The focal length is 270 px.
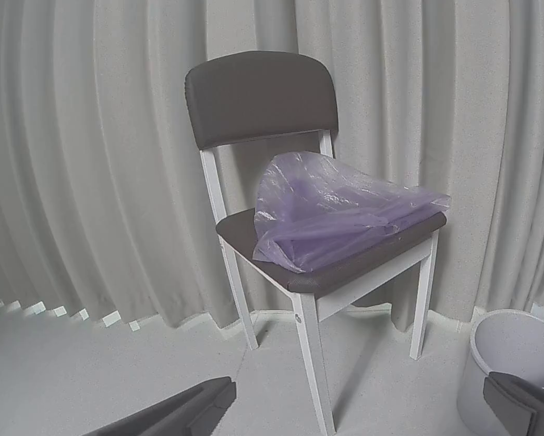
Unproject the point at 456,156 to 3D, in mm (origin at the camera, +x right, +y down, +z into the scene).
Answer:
(471, -176, 594)

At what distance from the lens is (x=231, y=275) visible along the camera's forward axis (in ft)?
2.33

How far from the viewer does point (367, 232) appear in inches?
15.57

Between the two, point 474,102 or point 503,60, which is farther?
point 474,102

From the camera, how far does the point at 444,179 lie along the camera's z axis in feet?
2.05

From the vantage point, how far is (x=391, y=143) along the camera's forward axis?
2.135ft

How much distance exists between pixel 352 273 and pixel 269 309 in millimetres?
644

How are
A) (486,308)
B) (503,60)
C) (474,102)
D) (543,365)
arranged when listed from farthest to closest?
(486,308)
(474,102)
(503,60)
(543,365)

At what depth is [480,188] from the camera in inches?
21.95

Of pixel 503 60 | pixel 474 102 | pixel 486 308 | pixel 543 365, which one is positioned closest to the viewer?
pixel 543 365

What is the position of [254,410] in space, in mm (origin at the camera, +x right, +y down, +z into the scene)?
(-71, 479, 600)

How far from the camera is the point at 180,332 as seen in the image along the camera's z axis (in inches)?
36.89

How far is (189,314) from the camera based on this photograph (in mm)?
984

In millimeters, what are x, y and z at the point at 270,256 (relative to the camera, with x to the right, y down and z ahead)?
(-3, 50, 361)

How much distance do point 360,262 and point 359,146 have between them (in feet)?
1.37

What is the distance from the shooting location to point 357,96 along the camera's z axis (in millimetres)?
637

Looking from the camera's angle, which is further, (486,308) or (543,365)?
(486,308)

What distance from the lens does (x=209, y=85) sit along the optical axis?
57.4 cm

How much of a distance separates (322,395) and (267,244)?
1.035 ft

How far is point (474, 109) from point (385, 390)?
2.488 feet

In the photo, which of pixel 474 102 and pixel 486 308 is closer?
pixel 474 102

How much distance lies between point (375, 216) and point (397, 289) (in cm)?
39.4

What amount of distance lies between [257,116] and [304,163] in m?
0.19
